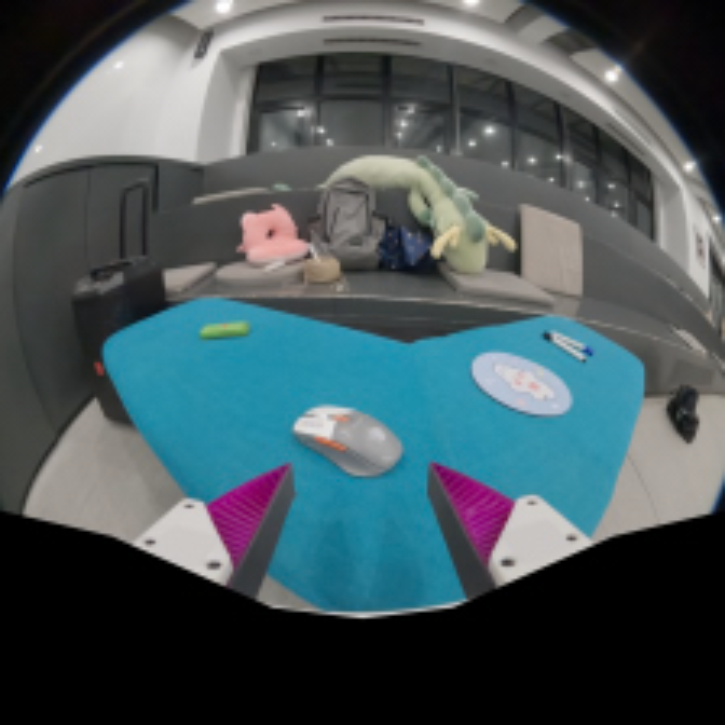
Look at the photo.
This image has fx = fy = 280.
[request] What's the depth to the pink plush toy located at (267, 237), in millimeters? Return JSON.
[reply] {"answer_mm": 1215}
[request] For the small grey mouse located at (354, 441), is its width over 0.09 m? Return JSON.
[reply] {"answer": false}
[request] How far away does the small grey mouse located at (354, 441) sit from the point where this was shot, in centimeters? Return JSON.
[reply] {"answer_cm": 29}
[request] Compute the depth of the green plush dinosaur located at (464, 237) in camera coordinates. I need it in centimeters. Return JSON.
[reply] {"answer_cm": 102}
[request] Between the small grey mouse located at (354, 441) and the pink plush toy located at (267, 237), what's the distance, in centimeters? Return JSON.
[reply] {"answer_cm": 123}
